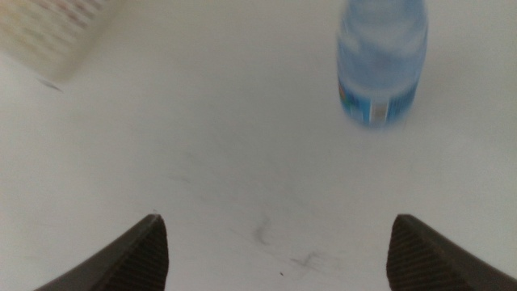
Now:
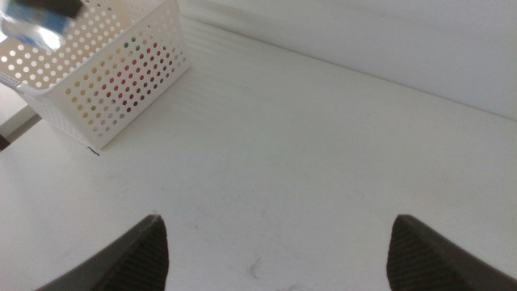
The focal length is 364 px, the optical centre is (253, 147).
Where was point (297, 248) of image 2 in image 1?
[318, 202]
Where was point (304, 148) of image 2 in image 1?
[324, 59]
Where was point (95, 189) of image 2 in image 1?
[57, 135]
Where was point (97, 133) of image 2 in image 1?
[45, 62]
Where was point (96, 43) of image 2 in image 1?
out of view
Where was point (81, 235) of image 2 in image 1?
[44, 196]
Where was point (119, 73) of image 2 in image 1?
out of view
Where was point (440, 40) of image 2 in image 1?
out of view
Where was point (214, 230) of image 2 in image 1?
[207, 182]
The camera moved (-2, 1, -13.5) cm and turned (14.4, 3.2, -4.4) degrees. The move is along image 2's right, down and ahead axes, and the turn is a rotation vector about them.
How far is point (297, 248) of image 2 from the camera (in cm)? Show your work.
Same point in image 1: (318, 202)
Lens distortion: small
With the camera's turn undone = (318, 202) rotated by (-14.4, -3.2, 4.4) degrees = (293, 305)
Shift in y = 305 - 248 = 57 px
Pixels from centre = 305 - 147 = 158 px
Depth = (focal length * move down - pixels from centre * move ahead) / shift = (364 * 1 - 158 * (-13.5)) / 57 = (364 - (-2133)) / 57 = 2497 / 57 = 43.8 cm
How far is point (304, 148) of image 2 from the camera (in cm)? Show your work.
Same point in image 1: (324, 59)
Lens distortion: small
With the camera's turn undone = (324, 59) rotated by (-14.4, -3.2, 4.4) degrees = (304, 157)
Shift in y = 157 - 148 = 9 px, too small to triangulate
Depth by eye ≈ 52.9 cm
